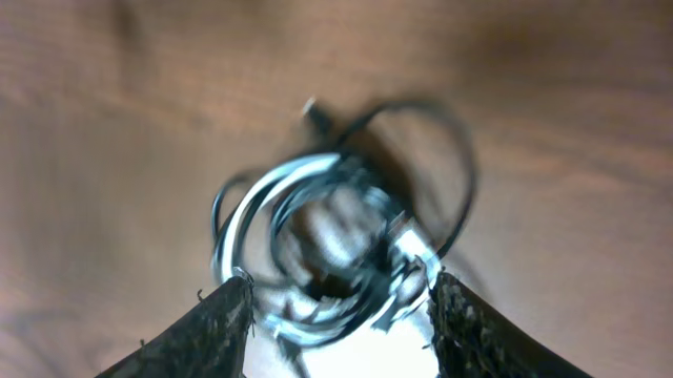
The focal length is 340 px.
Give me the depth of the spot at (561, 332). -> 19.2 centimeters.
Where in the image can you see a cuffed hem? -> Cuffed hem not found.
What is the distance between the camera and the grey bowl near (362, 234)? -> No grey bowl visible.
Give a pixel on any coils, and its distance along the optical axis in centimeters. -> (327, 231), 22.7 centimeters
